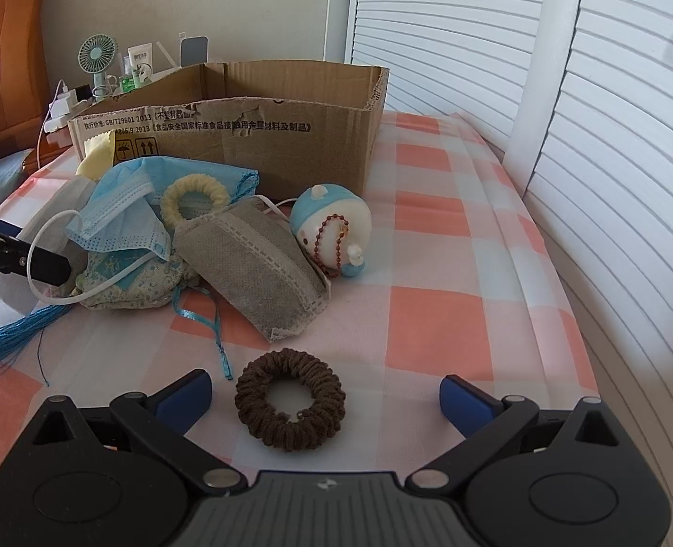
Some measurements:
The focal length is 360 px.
Now determine: the patterned pouch seen at (135, 287) or the brown scrunchie seen at (290, 413), which is farther from the camera?
the patterned pouch
Camera-wise, the box seen at (244, 131) or the blue mask seen at (121, 216), which is closer?
the blue mask
How far into the scene is the round plush toy seen at (332, 221), counting from the camera? Use cm.
18.0 centimetres
Find the depth of point (302, 212). Use cm.
19.1 centimetres
how far apart the blue mask seen at (121, 216) and the yellow scrunchie seen at (195, 197)
Use cm.
6.1 centimetres
Point (168, 318) — depth? Use cm.
17.1 centimetres
Which of point (427, 207) and the grey mask seen at (254, 263) is the camera farther from?
point (427, 207)
the depth at the yellow scrunchie seen at (195, 197)? Use cm.
20.7 centimetres
